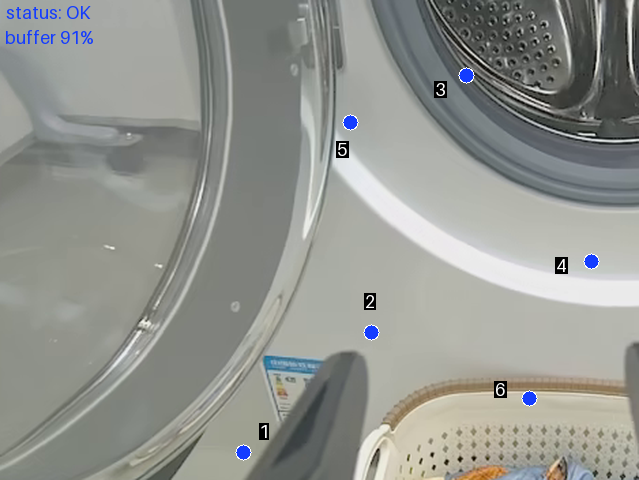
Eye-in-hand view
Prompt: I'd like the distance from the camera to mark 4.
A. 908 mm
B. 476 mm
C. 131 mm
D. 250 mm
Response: B

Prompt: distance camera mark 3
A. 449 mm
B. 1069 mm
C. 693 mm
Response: A

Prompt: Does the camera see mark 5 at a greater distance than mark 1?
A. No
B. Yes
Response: A

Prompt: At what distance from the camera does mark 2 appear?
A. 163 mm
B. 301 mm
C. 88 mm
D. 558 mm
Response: D

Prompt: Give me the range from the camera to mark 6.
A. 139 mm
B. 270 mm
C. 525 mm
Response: C

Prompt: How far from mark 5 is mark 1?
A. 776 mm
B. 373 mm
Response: B

